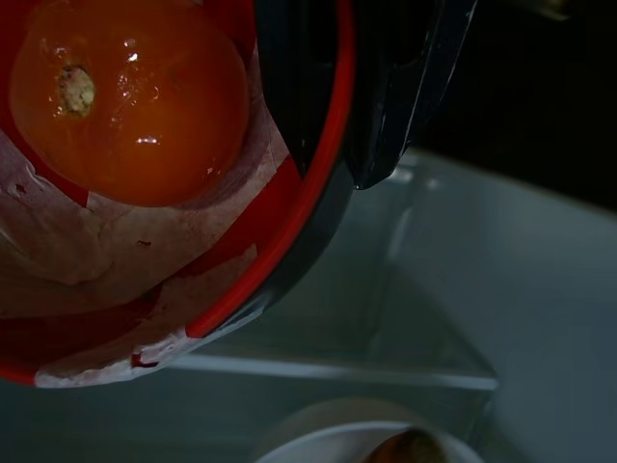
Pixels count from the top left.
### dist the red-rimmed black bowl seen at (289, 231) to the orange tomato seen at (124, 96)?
That's roughly 5.6cm.

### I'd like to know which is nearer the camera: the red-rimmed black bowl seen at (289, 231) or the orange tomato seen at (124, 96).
The red-rimmed black bowl is closer to the camera.

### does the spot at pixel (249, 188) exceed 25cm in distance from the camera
nope

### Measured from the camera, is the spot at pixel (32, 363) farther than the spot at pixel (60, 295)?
nope

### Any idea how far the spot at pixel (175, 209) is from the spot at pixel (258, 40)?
Roughly 8.5cm.

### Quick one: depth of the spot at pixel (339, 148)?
Around 6.4cm.

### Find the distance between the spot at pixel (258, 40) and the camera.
Looks like 6.3cm.

